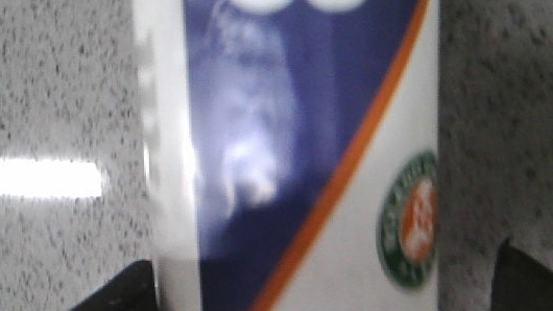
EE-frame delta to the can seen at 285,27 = left: 8 mm, up: 61 mm, back: 16 mm
